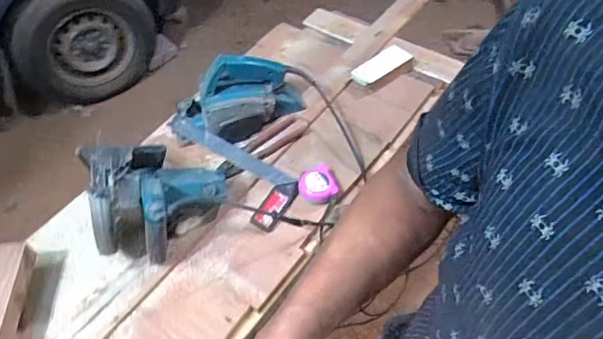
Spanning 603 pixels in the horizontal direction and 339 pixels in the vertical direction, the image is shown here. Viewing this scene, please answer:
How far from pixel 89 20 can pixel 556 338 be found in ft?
7.478

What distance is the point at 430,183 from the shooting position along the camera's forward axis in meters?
0.404

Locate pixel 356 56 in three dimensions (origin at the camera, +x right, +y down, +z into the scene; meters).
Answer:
(0.132, -0.272, 1.127)

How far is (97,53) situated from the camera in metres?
2.246

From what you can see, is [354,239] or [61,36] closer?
[354,239]

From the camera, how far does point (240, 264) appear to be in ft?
2.641

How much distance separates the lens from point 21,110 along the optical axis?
2229mm

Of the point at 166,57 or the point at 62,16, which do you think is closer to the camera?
the point at 62,16

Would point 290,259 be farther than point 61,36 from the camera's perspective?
No

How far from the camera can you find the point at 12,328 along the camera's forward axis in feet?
2.442

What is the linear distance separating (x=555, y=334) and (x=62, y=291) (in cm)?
80.1

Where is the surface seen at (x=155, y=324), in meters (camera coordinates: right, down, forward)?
(-0.235, 0.248, 0.750)

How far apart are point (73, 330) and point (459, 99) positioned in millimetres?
711

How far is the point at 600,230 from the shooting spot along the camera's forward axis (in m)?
0.222

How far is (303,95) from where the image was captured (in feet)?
3.326

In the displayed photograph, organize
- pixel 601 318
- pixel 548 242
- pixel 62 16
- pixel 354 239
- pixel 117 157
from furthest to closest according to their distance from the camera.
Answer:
pixel 62 16 → pixel 117 157 → pixel 354 239 → pixel 548 242 → pixel 601 318

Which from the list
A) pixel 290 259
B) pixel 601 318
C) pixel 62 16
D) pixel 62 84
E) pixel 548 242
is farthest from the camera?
pixel 62 84

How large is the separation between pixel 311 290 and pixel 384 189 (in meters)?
0.129

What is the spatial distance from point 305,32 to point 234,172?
1.657ft

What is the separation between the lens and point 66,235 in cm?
87.4

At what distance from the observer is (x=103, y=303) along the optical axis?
781 millimetres

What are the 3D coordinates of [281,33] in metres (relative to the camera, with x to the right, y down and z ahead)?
(-0.053, -0.354, 1.219)

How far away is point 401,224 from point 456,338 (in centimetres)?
14.4
